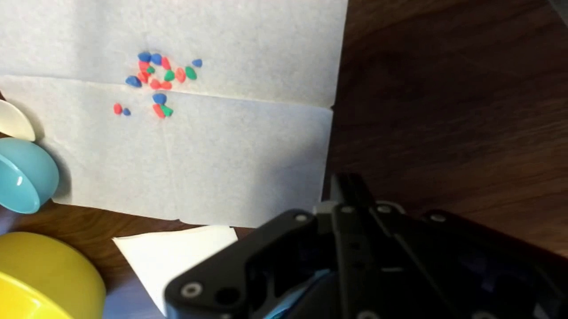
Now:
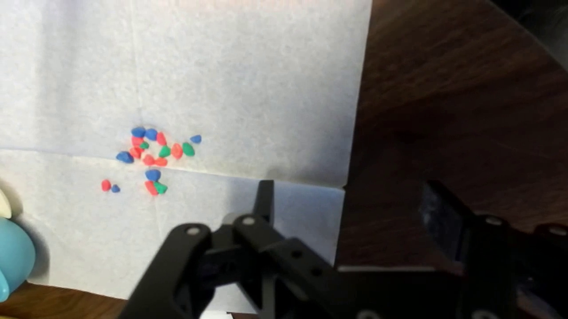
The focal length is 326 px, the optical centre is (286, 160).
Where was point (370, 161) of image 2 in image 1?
[356, 83]
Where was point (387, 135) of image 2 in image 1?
[371, 57]
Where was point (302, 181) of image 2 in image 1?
[295, 102]
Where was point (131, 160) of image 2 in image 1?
[139, 84]
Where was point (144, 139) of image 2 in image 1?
[150, 63]
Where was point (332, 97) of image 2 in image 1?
[321, 19]
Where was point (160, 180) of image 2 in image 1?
[166, 104]
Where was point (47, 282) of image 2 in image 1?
[70, 201]
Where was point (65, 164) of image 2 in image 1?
[79, 89]
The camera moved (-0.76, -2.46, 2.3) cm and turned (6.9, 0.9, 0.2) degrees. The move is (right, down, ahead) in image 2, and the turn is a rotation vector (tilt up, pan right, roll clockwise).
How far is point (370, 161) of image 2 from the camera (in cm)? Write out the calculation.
Match in image 1: (356, 83)
Lens distortion: small
With the camera's turn undone = (356, 83) rotated by (-6.9, -0.9, -0.2) degrees = (349, 123)
Parallax in y = 123 - 161 = -38 px
Pixels from centre = 123 - 160 = -37 px
Depth = (focal length × move down - pixels from centre × move ahead) / parallax = (326 × (-2.46) - (-37) × 2.3) / (-38) = (-801.96 - (-85.1)) / (-38) = -716.86 / (-38) = 18.9 cm
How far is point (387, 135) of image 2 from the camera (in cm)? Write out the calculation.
Match in image 1: (371, 57)
Lens distortion: small
With the camera's turn undone = (371, 57) rotated by (-6.9, -0.9, -0.2) degrees = (363, 99)
Parallax in y = 99 - 135 = -36 px
Pixels from centre = 99 - 160 = -61 px
Depth = (focal length × move down - pixels from centre × move ahead) / parallax = (326 × (-2.46) - (-61) × 2.3) / (-36) = (-801.96 - (-140.3)) / (-36) = -661.66 / (-36) = 18.4 cm
